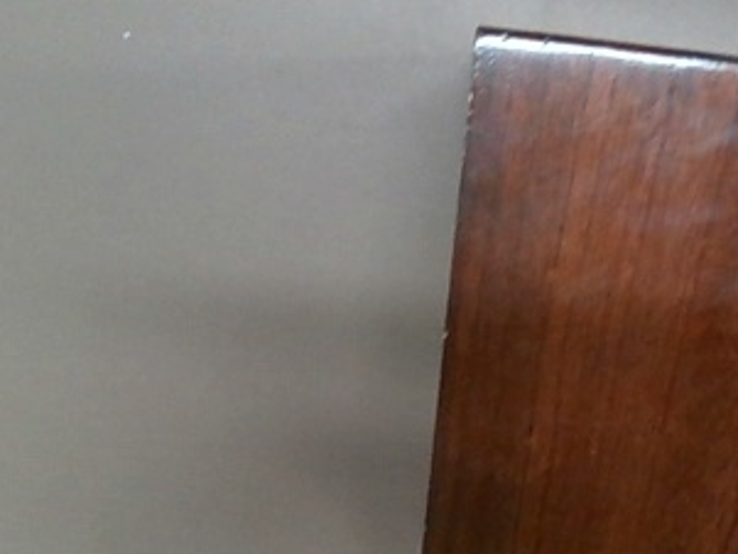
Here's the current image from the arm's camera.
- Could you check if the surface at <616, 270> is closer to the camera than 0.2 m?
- Nope
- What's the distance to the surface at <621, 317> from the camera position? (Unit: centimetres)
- About 34.7 cm
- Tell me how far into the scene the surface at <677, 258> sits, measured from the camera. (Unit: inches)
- About 13.4 in
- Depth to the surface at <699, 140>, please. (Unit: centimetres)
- About 33.3 cm
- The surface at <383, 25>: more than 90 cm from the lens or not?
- Nope
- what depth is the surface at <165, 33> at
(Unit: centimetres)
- About 55.9 cm
